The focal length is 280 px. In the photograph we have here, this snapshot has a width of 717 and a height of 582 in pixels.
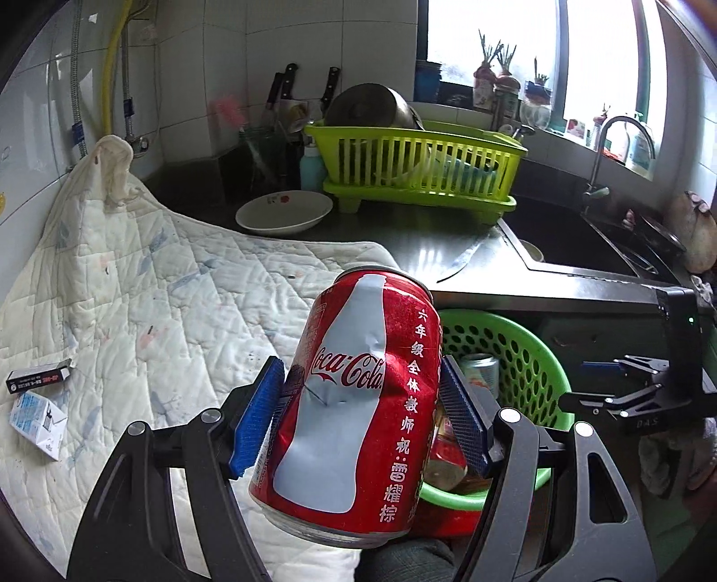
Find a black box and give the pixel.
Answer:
[41, 378]

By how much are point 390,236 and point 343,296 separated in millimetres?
374

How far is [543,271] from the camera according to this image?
0.410 meters

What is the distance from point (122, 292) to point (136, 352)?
0.146m

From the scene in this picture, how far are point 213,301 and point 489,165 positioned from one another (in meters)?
0.511

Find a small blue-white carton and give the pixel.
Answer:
(38, 421)

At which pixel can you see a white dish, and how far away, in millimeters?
(285, 213), 532 millimeters

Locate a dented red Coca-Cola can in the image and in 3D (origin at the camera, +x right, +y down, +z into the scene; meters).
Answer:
(354, 394), at (-0.002, 0.035, 0.086)

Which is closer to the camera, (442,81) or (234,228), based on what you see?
(234,228)

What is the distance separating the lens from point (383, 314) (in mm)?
105

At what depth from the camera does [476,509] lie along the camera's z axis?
0.579ft

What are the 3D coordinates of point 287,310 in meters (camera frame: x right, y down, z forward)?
(-0.085, 0.025, 0.312)

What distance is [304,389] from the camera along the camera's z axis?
91 millimetres

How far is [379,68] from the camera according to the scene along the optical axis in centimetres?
56.9

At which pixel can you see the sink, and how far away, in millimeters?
(574, 242), 680 millimeters

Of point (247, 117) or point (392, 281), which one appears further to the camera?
point (247, 117)

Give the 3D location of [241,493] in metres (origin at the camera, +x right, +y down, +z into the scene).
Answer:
(-0.092, 0.158, 0.156)

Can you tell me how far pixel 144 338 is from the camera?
26.4 centimetres

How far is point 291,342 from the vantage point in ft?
0.907

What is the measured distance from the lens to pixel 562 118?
631 millimetres

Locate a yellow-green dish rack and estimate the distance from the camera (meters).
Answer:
[417, 166], 0.462 meters

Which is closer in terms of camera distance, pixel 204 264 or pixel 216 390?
pixel 216 390

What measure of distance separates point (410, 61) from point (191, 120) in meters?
0.581
